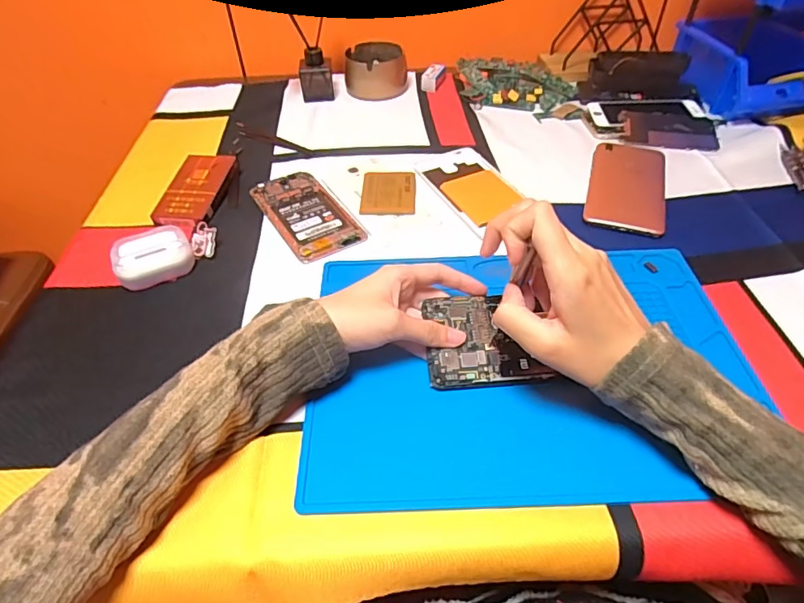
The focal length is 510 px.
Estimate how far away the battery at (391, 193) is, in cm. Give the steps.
Opposite edges: (361, 193), (415, 193)
True span parallel to the image plane ≈ 5.7 cm
Apparent span = 415 − 361 = 54 px
Distance = focal length × true span ÷ apparent span = 510 × 5.7 ÷ 54 = 53.8 cm
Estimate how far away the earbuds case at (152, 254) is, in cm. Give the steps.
Opposite edges: (113, 270), (191, 245)
True span parallel to the image plane ≈ 7.4 cm
Apparent span = √((191 − 113)² + (270 − 245)²) = 82 px
Distance = focal length × true span ÷ apparent span = 510 × 7.4 ÷ 82 = 46.0 cm
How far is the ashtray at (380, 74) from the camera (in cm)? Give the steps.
Opposite edges: (344, 71), (407, 71)
True span parallel to the image plane ≈ 8.8 cm
Apparent span = 407 − 344 = 63 px
Distance = focal length × true span ÷ apparent span = 510 × 8.8 ÷ 63 = 71.2 cm
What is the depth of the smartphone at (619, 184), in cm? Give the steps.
Opposite edges: (625, 144), (625, 230)
True span parallel to the image plane ≈ 9.0 cm
Apparent span = 230 − 144 = 86 px
Distance = focal length × true span ÷ apparent span = 510 × 9.0 ÷ 86 = 53.4 cm
